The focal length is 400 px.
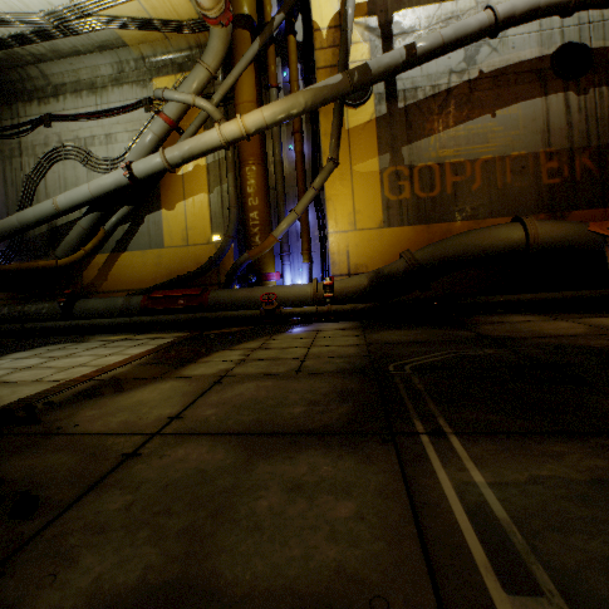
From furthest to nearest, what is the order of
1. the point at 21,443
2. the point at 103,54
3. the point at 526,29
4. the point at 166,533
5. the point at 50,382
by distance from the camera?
the point at 103,54, the point at 526,29, the point at 50,382, the point at 21,443, the point at 166,533

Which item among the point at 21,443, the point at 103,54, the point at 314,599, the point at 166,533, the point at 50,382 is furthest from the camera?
the point at 103,54

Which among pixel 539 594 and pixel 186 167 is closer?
pixel 539 594

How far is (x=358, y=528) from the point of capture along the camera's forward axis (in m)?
1.60

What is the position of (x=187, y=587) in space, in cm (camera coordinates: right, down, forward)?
(-38, 90, 133)

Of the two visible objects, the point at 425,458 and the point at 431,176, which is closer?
the point at 425,458

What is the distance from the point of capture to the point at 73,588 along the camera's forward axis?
4.36 ft

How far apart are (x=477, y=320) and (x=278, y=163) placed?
5.91 metres

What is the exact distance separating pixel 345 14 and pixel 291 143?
121 inches

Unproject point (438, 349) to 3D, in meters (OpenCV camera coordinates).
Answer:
(1.53, 0.50, 4.82)

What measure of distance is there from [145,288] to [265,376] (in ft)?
24.8

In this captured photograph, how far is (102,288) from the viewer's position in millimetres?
10543

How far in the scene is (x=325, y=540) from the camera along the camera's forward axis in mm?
1534

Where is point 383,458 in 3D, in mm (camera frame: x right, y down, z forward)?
(394, 781, 2155)

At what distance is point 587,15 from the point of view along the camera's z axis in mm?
8867

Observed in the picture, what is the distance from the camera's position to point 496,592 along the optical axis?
129cm

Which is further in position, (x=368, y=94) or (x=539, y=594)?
(x=368, y=94)

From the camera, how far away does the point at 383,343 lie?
5.44 meters

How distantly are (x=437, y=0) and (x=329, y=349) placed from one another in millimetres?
9020

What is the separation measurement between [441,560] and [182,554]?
0.89 meters

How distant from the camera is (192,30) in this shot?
9.02 meters

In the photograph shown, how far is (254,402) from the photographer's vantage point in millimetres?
3200

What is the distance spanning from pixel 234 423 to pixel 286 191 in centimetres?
841
